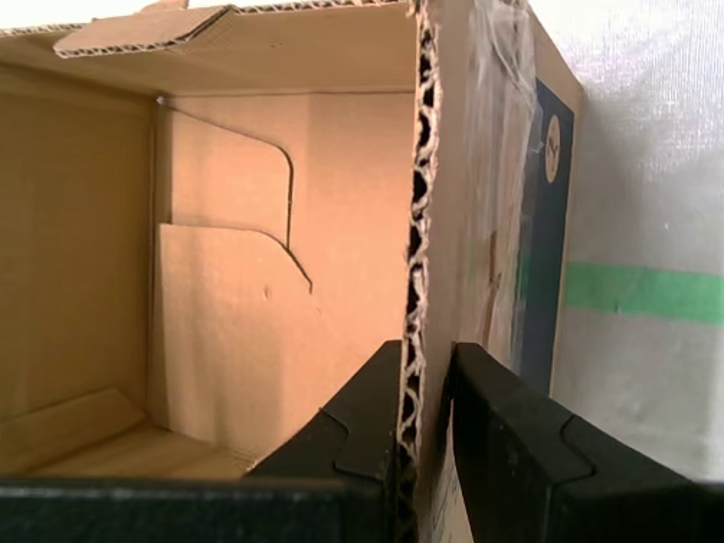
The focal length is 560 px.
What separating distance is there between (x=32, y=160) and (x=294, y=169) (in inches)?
4.69

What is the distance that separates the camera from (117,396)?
314 mm

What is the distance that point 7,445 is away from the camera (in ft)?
0.870

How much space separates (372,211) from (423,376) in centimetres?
18.1

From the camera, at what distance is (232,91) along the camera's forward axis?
0.281 meters

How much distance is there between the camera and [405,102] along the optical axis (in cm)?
24.4

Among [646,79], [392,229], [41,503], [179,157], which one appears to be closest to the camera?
[41,503]

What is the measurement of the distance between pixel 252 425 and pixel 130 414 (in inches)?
3.02

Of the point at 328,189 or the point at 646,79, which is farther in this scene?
the point at 328,189

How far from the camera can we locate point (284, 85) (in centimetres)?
25.5

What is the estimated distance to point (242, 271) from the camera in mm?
293

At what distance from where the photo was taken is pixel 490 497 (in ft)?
0.258

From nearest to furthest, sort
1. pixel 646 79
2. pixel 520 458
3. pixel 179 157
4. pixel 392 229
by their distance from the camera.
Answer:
1. pixel 520 458
2. pixel 646 79
3. pixel 392 229
4. pixel 179 157

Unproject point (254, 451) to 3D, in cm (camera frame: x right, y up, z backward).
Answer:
(-5.7, -9.6, -30.2)

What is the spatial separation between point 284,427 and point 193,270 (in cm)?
9.7

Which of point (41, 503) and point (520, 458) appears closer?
point (41, 503)

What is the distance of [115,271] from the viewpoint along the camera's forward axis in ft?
1.003

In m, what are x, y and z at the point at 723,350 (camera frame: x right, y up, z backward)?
(0.134, -0.029, -0.202)

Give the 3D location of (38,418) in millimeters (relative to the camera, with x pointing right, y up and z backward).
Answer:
(-157, -71, -276)

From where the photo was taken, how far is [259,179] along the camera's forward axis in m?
0.284

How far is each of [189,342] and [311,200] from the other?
0.364ft

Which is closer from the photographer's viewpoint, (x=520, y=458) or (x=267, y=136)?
(x=520, y=458)

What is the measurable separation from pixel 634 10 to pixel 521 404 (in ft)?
0.623
